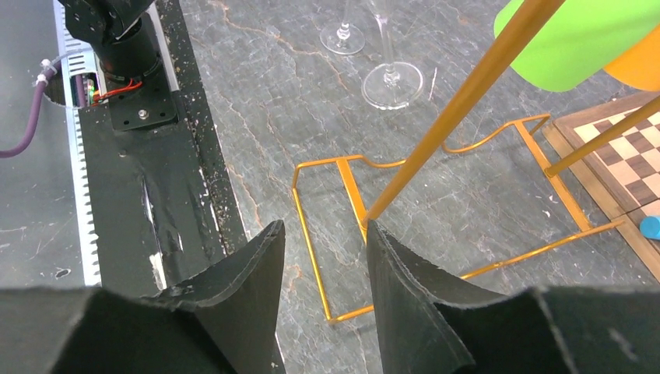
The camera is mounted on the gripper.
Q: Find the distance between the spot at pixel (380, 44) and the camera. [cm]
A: About 51.5 cm
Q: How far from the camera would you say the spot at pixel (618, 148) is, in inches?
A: About 17.3 in
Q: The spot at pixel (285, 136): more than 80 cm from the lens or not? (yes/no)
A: No
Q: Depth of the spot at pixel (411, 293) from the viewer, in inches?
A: About 2.8 in
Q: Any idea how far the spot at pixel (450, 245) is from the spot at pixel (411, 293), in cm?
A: About 33.1 cm
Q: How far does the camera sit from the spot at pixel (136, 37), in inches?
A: About 14.8 in
